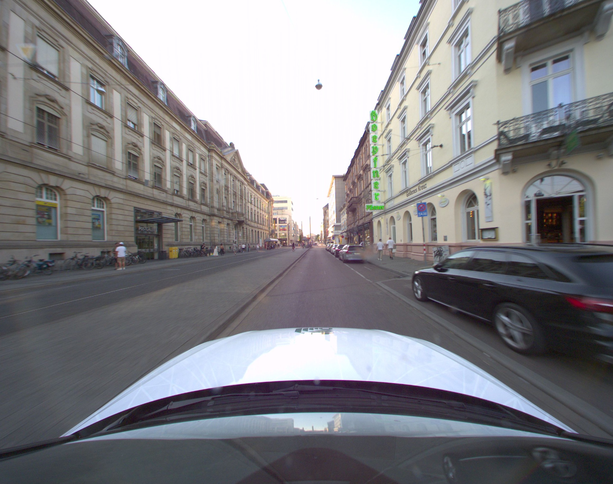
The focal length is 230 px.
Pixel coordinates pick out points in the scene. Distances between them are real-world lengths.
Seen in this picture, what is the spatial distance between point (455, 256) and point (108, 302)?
8633 millimetres

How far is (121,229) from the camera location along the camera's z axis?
19824 millimetres

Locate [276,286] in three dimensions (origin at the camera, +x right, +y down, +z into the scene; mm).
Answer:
(-1224, 1626, 8285)

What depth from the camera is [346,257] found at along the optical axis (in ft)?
57.7

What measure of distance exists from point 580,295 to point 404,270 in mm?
10053

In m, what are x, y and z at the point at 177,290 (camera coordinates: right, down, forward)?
(-4.05, 1.49, 6.98)

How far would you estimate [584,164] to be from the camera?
25.1 feet

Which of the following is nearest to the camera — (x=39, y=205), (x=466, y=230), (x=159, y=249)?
(x=466, y=230)

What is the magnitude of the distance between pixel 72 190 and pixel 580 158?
26980mm

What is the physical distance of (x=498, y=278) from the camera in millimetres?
3435

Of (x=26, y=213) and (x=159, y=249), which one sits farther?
(x=159, y=249)

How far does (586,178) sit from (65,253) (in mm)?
26824

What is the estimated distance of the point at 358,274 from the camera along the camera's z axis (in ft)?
37.0

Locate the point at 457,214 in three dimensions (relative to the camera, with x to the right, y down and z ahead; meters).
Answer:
(7.65, -1.34, 11.99)

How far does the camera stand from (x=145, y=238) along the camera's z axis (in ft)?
86.4

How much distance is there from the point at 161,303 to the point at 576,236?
43.7 ft

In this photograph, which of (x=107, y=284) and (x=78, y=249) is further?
(x=78, y=249)

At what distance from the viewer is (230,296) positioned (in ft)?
20.0

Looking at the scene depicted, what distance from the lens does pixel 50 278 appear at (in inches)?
461

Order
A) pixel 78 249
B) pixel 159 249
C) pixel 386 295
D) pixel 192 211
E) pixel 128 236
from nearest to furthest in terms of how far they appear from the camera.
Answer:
pixel 386 295 < pixel 78 249 < pixel 128 236 < pixel 159 249 < pixel 192 211

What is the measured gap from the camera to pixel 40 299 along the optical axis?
265 inches

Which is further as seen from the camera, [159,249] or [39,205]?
[159,249]

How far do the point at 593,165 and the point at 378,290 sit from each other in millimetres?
8162
